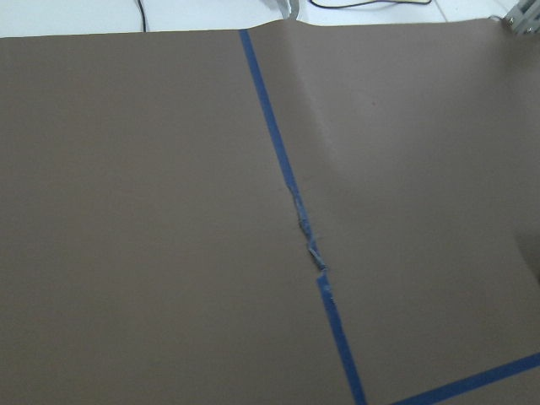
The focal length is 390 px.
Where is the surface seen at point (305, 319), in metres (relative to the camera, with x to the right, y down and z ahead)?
(0.028, 0.093, 0.318)

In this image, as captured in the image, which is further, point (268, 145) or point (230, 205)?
point (268, 145)

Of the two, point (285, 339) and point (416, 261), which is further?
point (416, 261)

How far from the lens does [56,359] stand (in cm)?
27.7

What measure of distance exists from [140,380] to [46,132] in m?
0.225

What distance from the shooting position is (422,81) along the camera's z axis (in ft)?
1.492

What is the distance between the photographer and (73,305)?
0.293 meters

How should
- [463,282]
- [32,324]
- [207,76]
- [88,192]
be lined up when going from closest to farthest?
[32,324], [88,192], [463,282], [207,76]

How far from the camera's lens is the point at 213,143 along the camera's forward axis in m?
0.371

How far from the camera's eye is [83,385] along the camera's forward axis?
274mm

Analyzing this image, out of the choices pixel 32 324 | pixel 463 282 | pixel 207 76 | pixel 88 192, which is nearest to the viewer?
pixel 32 324

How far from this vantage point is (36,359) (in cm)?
27.5

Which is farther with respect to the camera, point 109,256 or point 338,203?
point 338,203

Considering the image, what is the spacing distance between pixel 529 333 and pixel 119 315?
352mm

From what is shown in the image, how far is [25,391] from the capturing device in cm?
26.6

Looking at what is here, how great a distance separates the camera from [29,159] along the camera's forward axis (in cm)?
33.2

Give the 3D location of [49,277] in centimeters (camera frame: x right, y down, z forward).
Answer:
(-16.8, 5.5, 29.8)

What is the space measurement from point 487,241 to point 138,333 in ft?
1.075

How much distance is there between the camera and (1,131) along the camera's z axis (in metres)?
0.338

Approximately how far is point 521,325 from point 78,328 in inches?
14.67

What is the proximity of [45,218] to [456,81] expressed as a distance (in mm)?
456

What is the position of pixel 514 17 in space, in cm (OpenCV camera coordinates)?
(32.0, -24.6, 51.2)

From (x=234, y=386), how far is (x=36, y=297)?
0.529 ft
